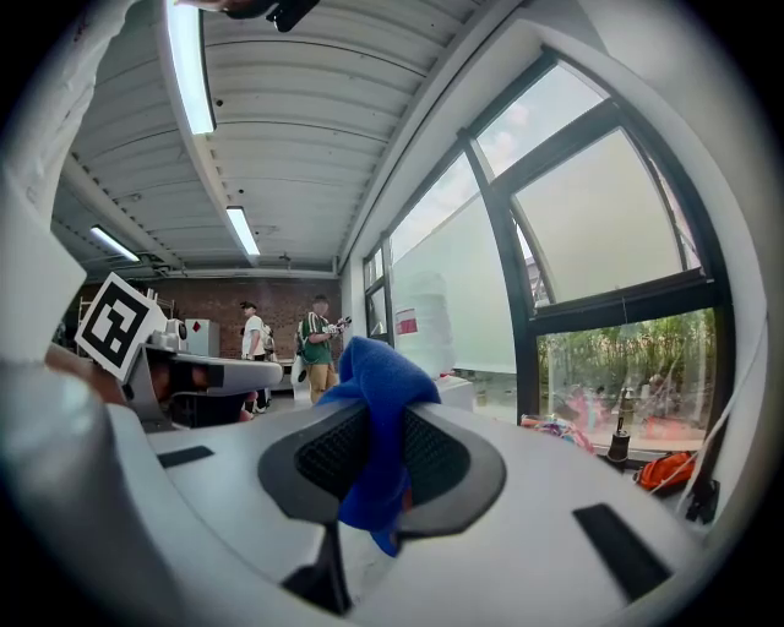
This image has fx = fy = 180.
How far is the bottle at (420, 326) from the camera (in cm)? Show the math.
True size ≈ 24.1 cm
Opposite edges: (394, 329), (450, 323)
Apparent size = √((450 − 394)² + (329 − 323)²) = 56 px
Distance = focal length × true size ÷ apparent size = 180 × 24.1 ÷ 56 = 77.5 cm
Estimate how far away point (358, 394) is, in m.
0.099
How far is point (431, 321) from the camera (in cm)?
73.2
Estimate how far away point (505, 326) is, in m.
1.058
